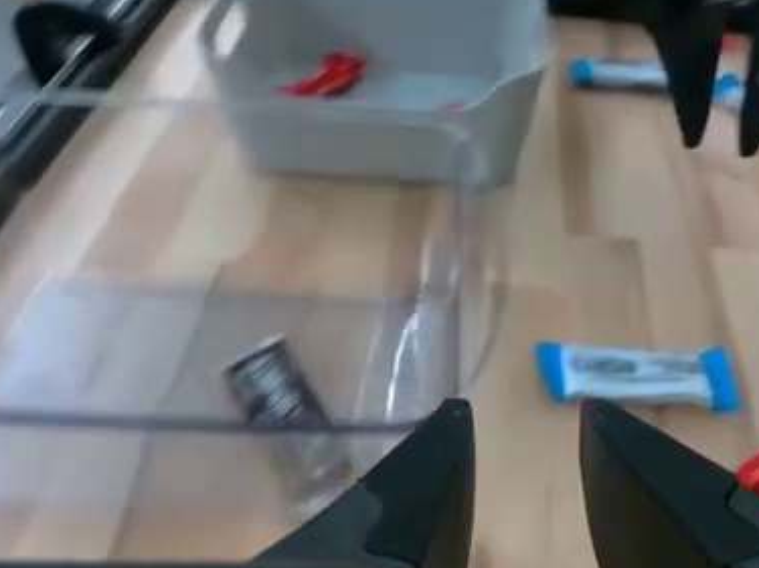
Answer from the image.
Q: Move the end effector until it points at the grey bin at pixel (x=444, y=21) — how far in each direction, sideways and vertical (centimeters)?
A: Left by 2.9 cm / up by 9.0 cm
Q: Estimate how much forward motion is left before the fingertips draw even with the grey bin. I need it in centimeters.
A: 40.0 cm
